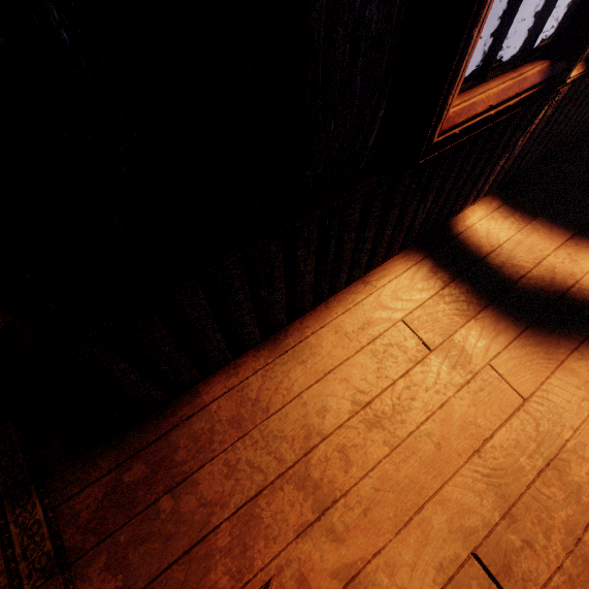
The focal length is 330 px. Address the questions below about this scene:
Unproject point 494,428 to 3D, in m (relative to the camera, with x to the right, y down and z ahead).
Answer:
(1.03, 0.69, 1.67)

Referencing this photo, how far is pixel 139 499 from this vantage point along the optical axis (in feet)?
5.04

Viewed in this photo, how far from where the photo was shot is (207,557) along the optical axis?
1.42 meters

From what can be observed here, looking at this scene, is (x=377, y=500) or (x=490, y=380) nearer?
(x=377, y=500)

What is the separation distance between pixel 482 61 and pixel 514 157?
3.78ft

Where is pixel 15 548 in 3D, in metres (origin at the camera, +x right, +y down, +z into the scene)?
(-1.17, 1.07, 1.43)

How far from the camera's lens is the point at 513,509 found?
1.49 meters

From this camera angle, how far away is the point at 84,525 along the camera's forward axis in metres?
1.49

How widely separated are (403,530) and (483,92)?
6.46 feet

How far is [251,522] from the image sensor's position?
1.49 meters

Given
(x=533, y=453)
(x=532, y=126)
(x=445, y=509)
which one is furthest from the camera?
(x=532, y=126)

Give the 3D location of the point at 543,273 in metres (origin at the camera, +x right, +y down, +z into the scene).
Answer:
(1.68, -0.14, 2.17)

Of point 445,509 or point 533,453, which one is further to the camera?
point 533,453

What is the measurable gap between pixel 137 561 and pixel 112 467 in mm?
407

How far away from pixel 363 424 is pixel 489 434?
25.2 inches

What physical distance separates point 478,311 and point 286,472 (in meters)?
1.47

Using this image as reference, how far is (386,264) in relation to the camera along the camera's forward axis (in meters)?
2.22

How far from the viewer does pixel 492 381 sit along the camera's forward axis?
1800 millimetres

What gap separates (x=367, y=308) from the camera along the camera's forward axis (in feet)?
6.70

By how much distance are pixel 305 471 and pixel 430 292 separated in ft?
4.26

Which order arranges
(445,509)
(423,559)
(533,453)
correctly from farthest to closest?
(533,453)
(445,509)
(423,559)

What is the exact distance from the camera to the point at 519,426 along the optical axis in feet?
5.50

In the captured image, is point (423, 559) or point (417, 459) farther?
point (417, 459)
